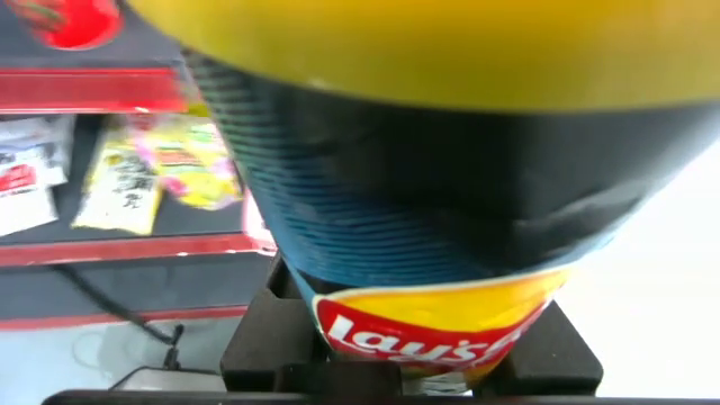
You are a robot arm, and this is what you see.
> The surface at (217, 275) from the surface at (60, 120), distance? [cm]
52.6
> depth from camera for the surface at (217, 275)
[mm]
1055
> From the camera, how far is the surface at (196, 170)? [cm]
62.8
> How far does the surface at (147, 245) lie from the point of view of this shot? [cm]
70.2
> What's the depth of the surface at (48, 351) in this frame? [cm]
105.7
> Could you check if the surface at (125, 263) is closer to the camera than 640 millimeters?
no
